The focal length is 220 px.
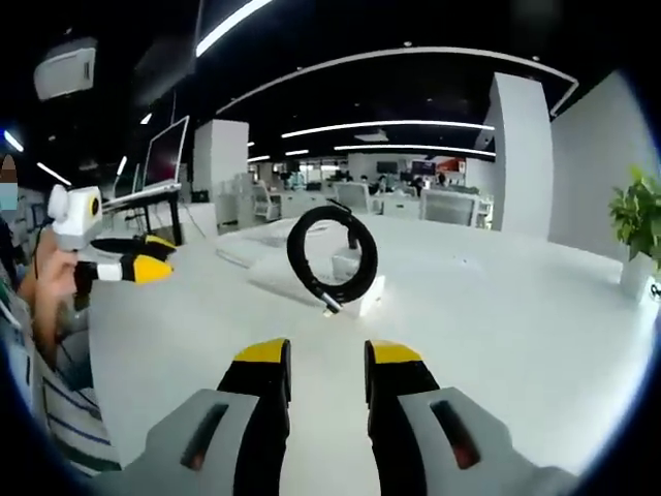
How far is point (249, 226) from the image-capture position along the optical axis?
366.7 centimetres

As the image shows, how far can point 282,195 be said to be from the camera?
3.17m

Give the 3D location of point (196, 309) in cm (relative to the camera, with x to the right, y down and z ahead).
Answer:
(-18.4, 8.8, 25.4)

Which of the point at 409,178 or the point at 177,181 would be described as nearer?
the point at 177,181

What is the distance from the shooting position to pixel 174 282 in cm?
32.5

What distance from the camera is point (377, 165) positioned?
5063 millimetres

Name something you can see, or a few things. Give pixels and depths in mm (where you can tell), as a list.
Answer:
- charger (346, 271): 249 mm
- cable coil (332, 255)
- monitor (165, 155): 568 mm

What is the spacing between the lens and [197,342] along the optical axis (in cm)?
19.0

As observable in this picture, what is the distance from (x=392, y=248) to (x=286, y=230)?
284 millimetres

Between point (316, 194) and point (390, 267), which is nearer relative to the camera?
point (390, 267)

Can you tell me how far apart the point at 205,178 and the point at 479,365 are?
497.5cm

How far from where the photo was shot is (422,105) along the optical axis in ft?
10.53

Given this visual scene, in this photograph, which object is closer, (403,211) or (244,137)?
(403,211)

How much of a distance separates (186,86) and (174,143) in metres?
3.49

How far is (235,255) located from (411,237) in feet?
1.70

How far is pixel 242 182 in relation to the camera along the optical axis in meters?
3.65

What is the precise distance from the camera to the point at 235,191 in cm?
382.7

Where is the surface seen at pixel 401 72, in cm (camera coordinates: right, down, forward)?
(107.4, -258.8, 234.4)
